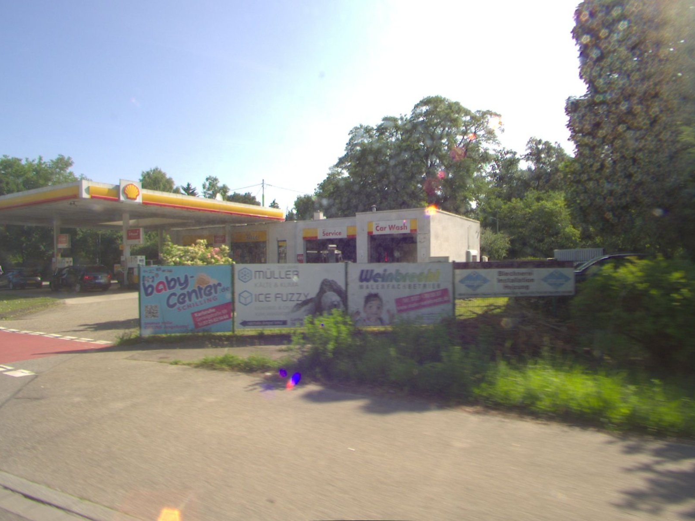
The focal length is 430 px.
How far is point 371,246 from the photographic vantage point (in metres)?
28.6

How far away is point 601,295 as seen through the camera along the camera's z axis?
19.9 feet

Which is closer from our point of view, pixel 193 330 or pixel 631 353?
pixel 631 353

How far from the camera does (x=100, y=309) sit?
17481mm

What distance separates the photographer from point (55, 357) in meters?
7.55

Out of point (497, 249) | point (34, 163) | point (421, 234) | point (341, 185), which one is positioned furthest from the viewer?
point (341, 185)

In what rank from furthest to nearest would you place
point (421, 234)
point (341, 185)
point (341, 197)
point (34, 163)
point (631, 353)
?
point (341, 185), point (341, 197), point (34, 163), point (421, 234), point (631, 353)

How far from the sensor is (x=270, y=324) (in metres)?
9.40

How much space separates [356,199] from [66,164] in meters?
36.0

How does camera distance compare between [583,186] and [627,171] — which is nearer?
[627,171]

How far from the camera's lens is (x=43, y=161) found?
52.7 metres

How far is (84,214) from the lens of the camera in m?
29.6

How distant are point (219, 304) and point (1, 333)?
238 inches

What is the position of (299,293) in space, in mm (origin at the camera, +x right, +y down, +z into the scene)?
(-1050, 704, 9476)

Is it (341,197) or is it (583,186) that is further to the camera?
(341,197)

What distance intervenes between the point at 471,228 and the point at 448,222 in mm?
5274

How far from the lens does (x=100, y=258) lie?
48043 millimetres

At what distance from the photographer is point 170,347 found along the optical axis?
8.21m

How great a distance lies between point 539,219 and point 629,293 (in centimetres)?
5859

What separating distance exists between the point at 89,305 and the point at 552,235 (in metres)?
62.6

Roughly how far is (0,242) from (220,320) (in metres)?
51.3

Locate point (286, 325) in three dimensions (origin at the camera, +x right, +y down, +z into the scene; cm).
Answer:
(-135, 138, 945)

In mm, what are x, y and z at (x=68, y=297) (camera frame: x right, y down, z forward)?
(-14284, 1822, 22262)
